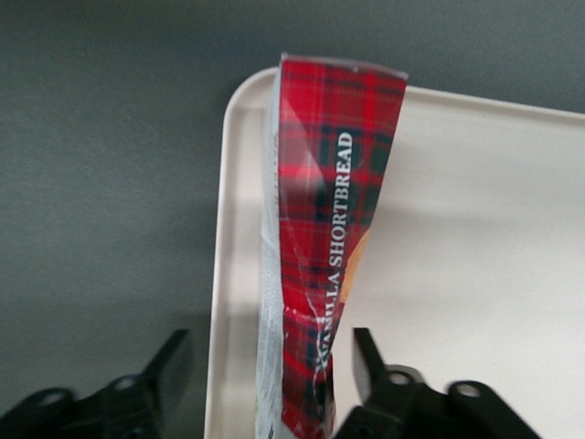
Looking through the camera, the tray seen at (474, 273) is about 25 centimeters away.
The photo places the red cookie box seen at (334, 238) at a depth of 12 centimeters.
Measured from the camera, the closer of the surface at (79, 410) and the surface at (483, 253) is the surface at (79, 410).
